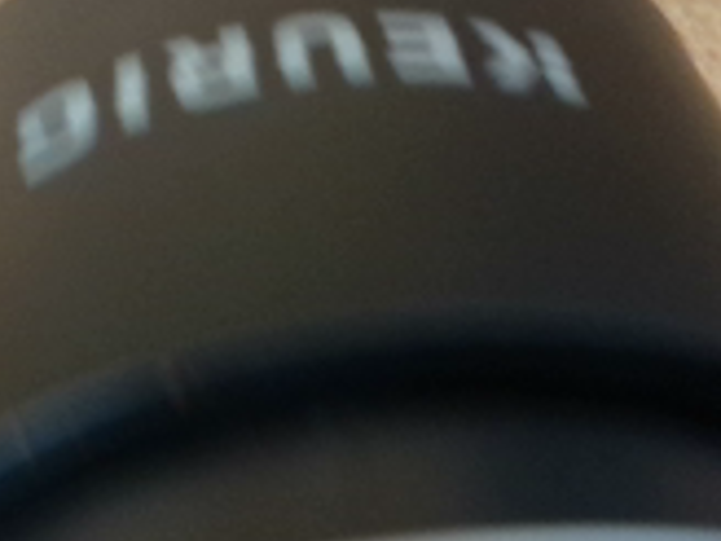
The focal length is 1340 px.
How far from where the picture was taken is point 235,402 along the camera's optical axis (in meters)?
0.105

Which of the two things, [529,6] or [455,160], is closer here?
[455,160]

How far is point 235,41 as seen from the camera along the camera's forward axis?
132 mm

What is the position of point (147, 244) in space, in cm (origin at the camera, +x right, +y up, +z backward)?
(-1.8, 0.2, -11.4)

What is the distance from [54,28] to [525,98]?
5.2cm

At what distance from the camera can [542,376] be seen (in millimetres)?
107

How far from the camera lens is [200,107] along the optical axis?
0.412 ft

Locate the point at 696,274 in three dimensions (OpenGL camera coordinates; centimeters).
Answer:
(2.8, 0.0, -11.7)

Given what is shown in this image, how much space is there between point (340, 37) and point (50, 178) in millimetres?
31

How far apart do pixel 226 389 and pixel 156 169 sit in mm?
26

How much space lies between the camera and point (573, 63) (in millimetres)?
138

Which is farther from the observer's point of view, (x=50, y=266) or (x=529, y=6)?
(x=529, y=6)

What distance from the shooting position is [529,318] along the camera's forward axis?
10.5 centimetres

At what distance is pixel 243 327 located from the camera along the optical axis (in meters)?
0.103

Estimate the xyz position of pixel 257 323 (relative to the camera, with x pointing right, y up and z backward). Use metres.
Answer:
(-0.008, -0.004, -0.103)

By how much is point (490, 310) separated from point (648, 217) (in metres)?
0.024

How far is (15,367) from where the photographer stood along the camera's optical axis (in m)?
0.110

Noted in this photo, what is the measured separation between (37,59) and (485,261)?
0.198 ft

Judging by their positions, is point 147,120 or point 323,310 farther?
point 147,120

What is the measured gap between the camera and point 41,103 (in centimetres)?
13.6

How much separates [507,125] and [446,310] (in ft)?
0.090
